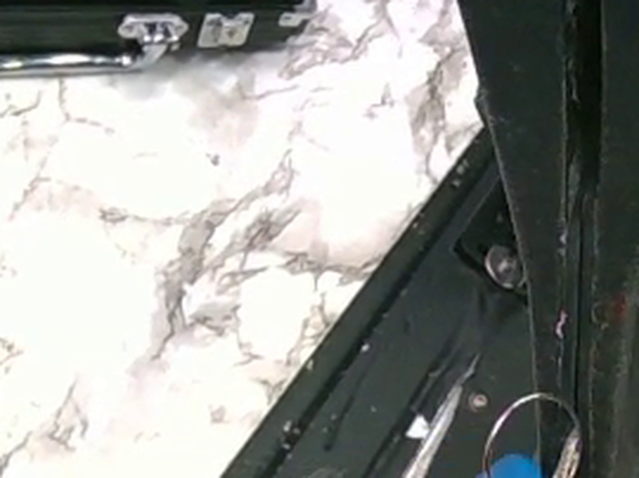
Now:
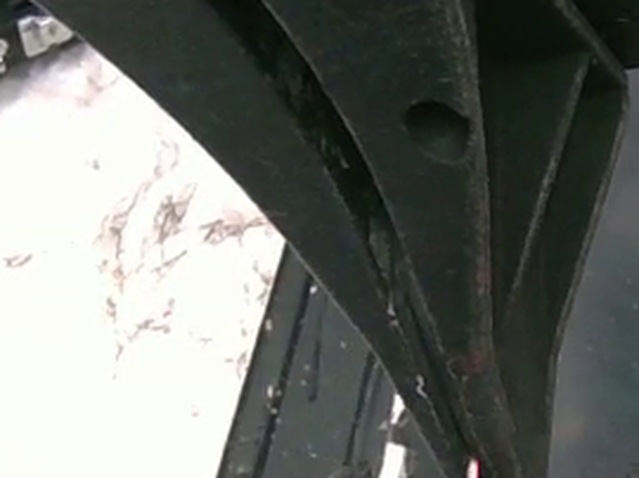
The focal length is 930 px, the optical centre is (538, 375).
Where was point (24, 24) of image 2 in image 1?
[210, 19]
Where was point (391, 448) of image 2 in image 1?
out of view
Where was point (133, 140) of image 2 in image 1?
[256, 153]
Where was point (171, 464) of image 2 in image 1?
[176, 459]
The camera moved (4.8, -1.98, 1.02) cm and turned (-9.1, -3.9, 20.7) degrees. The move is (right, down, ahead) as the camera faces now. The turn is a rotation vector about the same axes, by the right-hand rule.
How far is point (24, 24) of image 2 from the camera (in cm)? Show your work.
In image 1: (210, 19)
Lens distortion: too large to triangulate
Depth ≈ 47.7 cm
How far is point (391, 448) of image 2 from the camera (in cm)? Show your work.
In image 1: out of view, so can't triangulate
Depth ≈ 49.7 cm
